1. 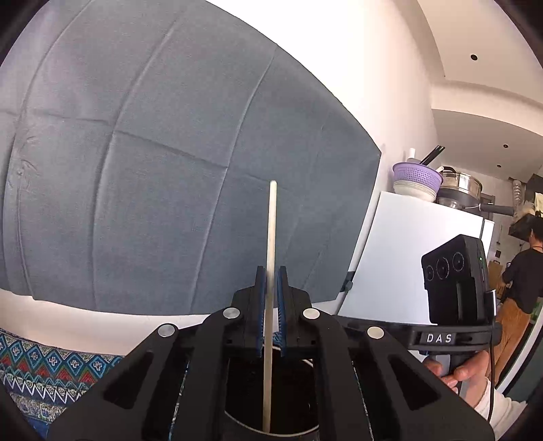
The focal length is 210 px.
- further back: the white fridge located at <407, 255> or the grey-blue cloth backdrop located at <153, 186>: white fridge
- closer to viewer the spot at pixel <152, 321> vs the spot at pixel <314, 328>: spot at pixel <314, 328>
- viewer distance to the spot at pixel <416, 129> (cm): 96.8
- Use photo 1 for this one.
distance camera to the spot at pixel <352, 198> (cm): 64.4
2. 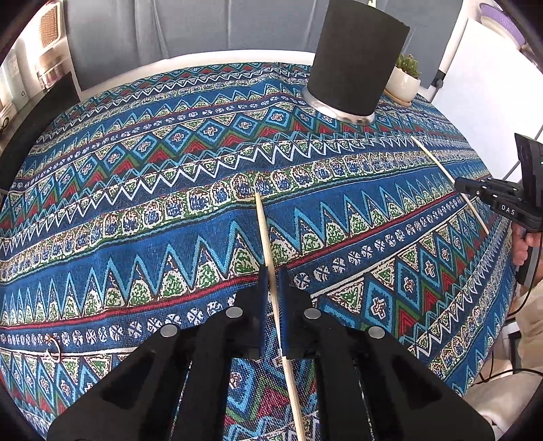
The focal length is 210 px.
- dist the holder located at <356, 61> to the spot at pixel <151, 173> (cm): 24.8
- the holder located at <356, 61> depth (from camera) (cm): 17.3
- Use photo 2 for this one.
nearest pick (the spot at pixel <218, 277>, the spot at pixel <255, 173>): spot at pixel <218, 277>
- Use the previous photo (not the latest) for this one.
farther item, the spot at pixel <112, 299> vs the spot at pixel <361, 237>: spot at pixel <361, 237>
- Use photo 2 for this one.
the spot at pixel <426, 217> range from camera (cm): 17.6
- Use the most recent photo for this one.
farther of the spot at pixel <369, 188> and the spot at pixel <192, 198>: spot at pixel <369, 188>
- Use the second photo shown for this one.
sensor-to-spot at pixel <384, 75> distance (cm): 18.7
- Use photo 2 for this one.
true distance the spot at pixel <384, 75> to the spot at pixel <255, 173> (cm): 21.3
